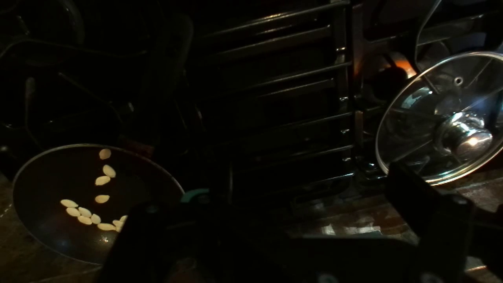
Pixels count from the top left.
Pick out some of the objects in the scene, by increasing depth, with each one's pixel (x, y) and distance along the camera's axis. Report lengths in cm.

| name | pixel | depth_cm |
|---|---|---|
| white pumpkin seed | [104, 154] | 34.7 |
| black frying pan | [70, 172] | 35.2 |
| glass pot lid | [446, 123] | 36.0 |
| white pumpkin seed | [109, 171] | 36.3 |
| white pumpkin seed | [101, 181] | 37.0 |
| black metal rack | [269, 94] | 37.1 |
| white pumpkin seed | [67, 203] | 38.1 |
| white pumpkin seed | [99, 199] | 38.5 |

